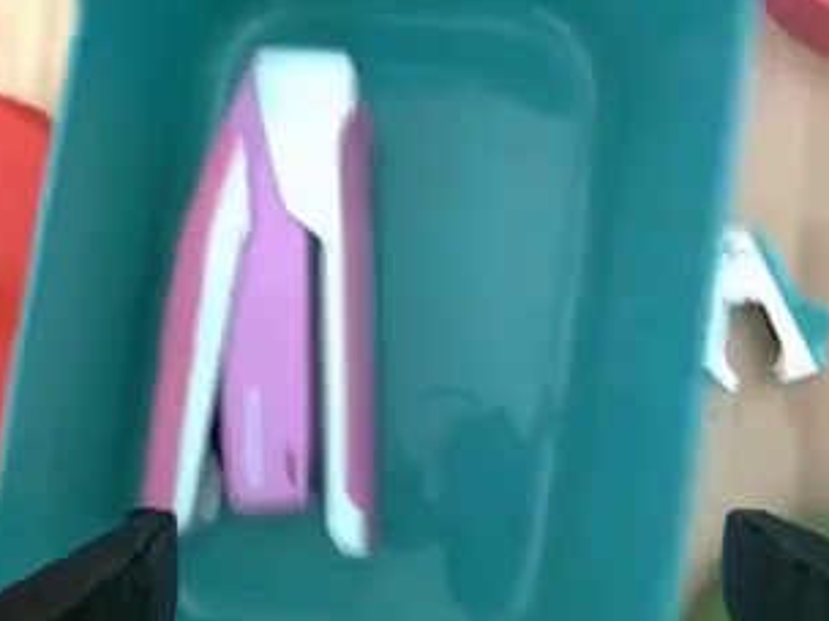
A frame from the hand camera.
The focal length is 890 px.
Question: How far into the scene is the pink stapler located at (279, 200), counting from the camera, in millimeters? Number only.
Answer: 286

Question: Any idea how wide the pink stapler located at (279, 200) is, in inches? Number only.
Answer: 2.6

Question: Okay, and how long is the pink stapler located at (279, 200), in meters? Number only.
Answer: 0.155

